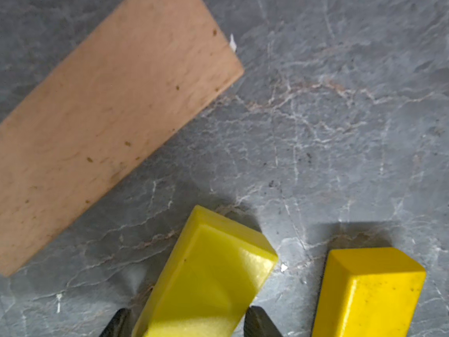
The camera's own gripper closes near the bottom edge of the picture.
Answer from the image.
> left or right to line up w/ the yellow block at x=363, y=318?
Right.
> How far sideways, vertically and forward or back is the lime block at x=201, y=274 from the tool tip?
Right by 0.4 centimeters, up by 2.7 centimeters, back by 0.3 centimeters.
> Up-down offset from the TCP line to the tan block at x=82, y=116, per the wrist camera?
Up by 7.1 centimeters.
> Do I correct left or right to get aligned with the tan block at x=82, y=116?
Left.
